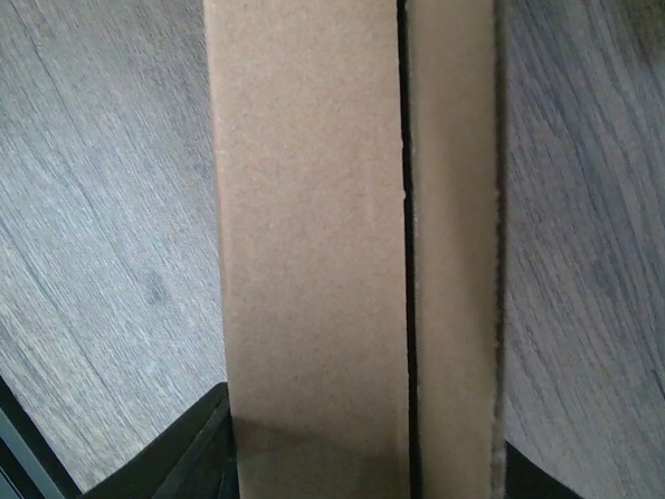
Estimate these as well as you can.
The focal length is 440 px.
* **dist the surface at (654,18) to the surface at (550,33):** 5.2 centimetres.
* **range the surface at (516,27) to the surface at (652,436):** 23.3 centimetres.
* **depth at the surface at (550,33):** 20.8 centimetres.
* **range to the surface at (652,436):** 24.7 centimetres.
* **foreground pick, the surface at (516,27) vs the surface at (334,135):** The surface at (334,135).
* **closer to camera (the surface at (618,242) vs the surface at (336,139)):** The surface at (336,139).
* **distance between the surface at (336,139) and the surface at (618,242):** 21.7 centimetres.
